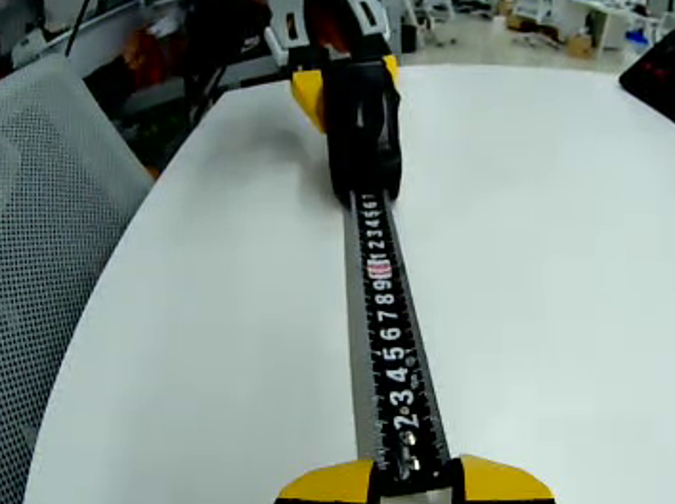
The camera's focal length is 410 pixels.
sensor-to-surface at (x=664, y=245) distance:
18.6 centimetres
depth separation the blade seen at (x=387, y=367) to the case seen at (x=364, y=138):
9.3 centimetres
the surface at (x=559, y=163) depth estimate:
27.9 centimetres
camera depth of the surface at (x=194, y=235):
27.0 centimetres
